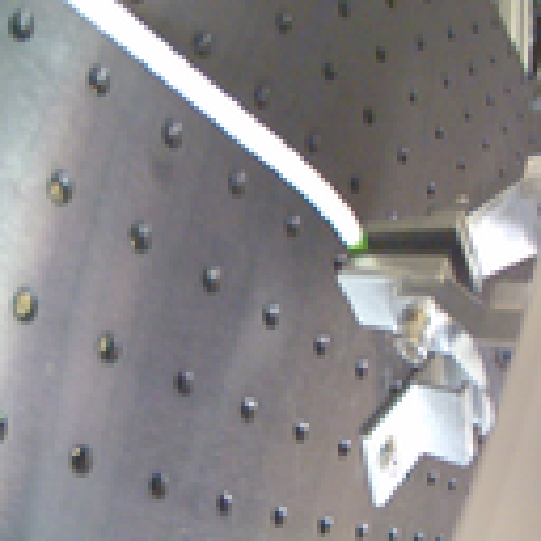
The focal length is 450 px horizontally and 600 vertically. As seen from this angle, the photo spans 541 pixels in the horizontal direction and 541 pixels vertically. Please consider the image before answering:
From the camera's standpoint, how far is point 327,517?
166mm

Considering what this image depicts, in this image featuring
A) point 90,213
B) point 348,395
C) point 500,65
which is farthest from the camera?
point 500,65

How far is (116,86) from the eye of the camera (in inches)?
4.51

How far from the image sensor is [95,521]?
11.2 cm

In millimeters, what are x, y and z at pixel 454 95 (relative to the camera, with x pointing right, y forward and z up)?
(99, 219, 71)

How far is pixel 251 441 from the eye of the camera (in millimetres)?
143

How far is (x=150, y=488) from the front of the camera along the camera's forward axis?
0.12 meters

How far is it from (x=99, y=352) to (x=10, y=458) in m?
0.03

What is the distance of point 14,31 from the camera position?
10.1 centimetres

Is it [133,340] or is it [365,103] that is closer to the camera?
[133,340]

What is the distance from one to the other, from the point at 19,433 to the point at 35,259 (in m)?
0.03

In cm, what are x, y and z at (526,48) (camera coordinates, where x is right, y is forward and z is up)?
(24.3, 36.0, 15.9)

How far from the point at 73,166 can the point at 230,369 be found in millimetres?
65

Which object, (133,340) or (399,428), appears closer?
(133,340)

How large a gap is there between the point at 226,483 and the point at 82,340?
5.8cm

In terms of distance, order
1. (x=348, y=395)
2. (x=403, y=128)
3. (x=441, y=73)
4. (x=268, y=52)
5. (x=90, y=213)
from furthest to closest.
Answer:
(x=441, y=73), (x=403, y=128), (x=348, y=395), (x=268, y=52), (x=90, y=213)

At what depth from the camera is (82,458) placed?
0.11m

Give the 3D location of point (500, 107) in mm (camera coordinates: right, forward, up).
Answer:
(149, 256, 80)

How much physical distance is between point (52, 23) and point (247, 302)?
8.4 centimetres

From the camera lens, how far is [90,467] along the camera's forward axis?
112 millimetres

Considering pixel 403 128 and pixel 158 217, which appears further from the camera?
pixel 403 128

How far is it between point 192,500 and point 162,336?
4.0 centimetres

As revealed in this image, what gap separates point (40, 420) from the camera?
103 millimetres
